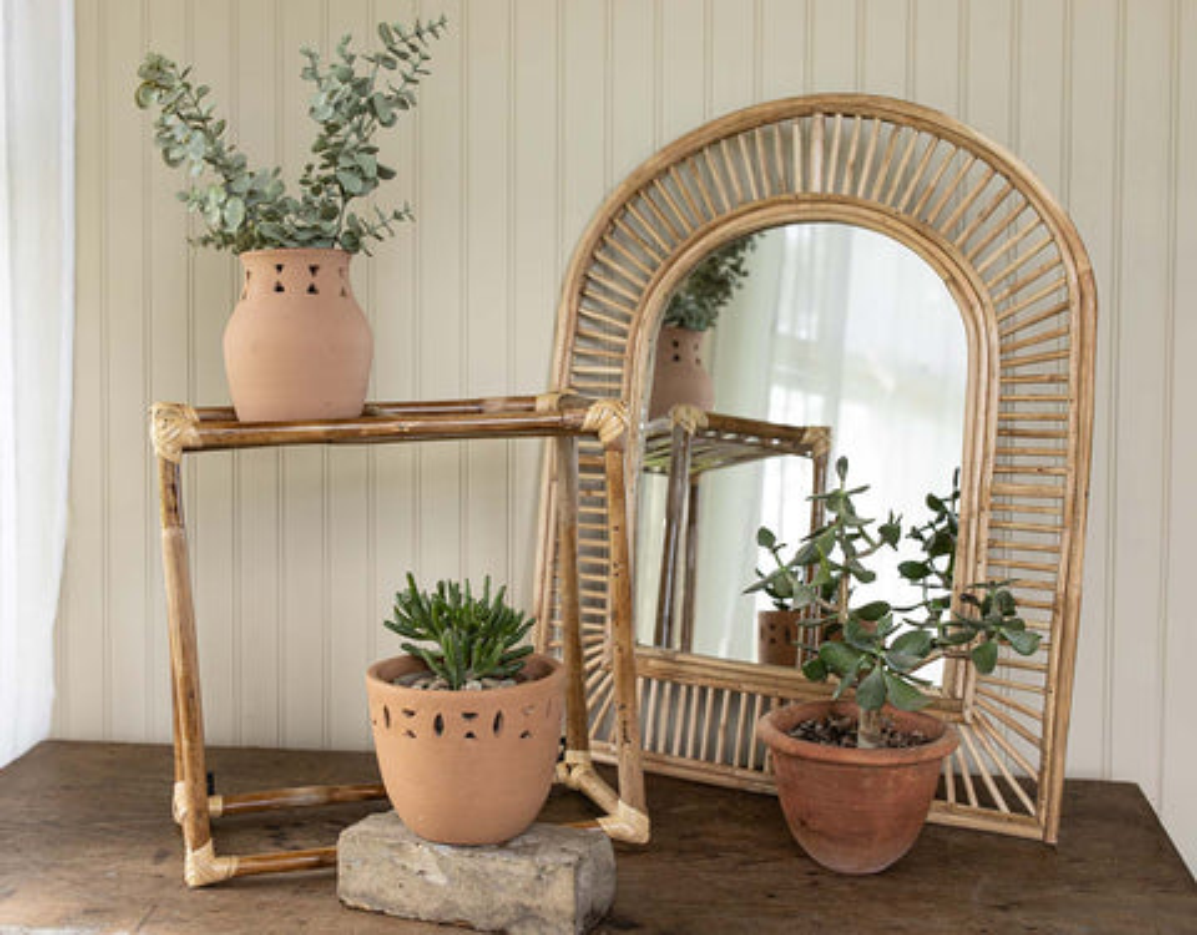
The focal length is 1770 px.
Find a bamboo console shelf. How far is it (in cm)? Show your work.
Position in the image: (395, 427)
Opposite edges: (175, 721), (619, 477)
Apparent size = sqrt((619 - 175)**2 + (721 - 477)**2) = 507 px
Physical size ~ 39.9 cm
Depth = focal length * physical size / apparent size = 1770 * 39.9 / 507 = 139.3 cm
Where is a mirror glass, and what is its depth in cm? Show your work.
Position in the image: (801, 372)
Opposite edges: (677, 647), (891, 243)
Apparent size = sqrt((891 - 677)**2 + (647 - 243)**2) = 457 px
Physical size ~ 40.3 cm
Depth = focal length * physical size / apparent size = 1770 * 40.3 / 457 = 156.1 cm
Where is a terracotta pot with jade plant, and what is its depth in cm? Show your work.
Position in the image: (879, 669)
Opposite edges: (839, 868), (928, 499)
Apparent size = sqrt((928 - 839)**2 + (868 - 499)**2) = 380 px
Physical size ~ 29.5 cm
Depth = focal length * physical size / apparent size = 1770 * 29.5 / 380 = 137.4 cm
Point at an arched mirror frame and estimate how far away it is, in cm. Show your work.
Position in the image: (1003, 415)
Opposite edges: (809, 100), (933, 819)
Apparent size = sqrt((933 - 809)**2 + (819 - 100)**2) = 730 px
Physical size ~ 64.6 cm
Depth = focal length * physical size / apparent size = 1770 * 64.6 / 730 = 156.6 cm
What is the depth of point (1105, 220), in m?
1.57
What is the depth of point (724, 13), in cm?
163.9
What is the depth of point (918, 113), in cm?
154.6
